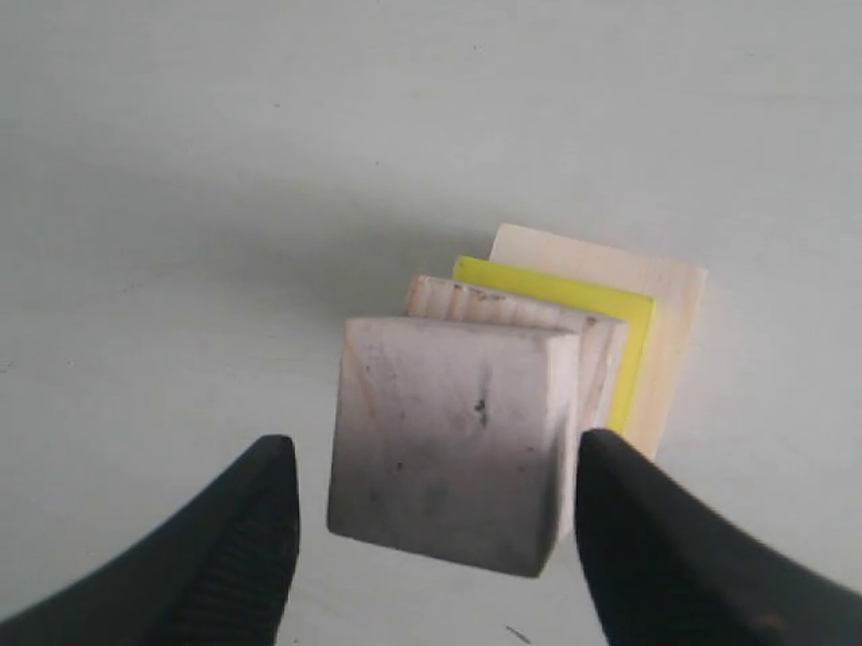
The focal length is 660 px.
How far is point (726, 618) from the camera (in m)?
0.066
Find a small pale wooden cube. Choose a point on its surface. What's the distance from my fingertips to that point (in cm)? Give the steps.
Where the fingertips would meet: at (437, 483), depth: about 12.0 cm
Small pale wooden cube: at (453, 420), depth: about 11.7 cm
Forward = object depth - fingertip depth = 11.7 - 12.0 = -0.3 cm
Right of the fingertips: about 0.3 cm
Down from the fingertips: about -1.2 cm
Straight-line distance = sqrt(forward^2 + right^2 + down^2) = sqrt((-0.3)^2 + 0.3^2 + (-1.2)^2) = 1.3 cm
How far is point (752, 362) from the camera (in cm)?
30.4
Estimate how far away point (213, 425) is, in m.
0.404
